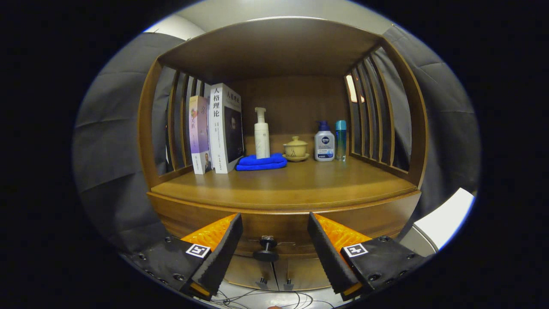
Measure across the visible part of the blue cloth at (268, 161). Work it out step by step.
Physical size ≈ 12.6 cm
Endpoints: (238, 164), (286, 160)
Apparent size = √((286 − 238)² + (164 − 160)²) = 48 px
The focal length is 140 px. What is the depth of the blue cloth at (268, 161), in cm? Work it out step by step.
Distance = focal length × physical size / apparent size = 140 × 12.6 / 48 = 36.8 cm
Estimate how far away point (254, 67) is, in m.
0.365
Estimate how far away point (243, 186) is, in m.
0.248
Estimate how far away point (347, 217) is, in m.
0.157
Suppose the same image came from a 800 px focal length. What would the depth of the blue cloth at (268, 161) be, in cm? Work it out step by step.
Distance = focal length × physical size / apparent size = 800 × 12.6 / 48 = 210.0 cm
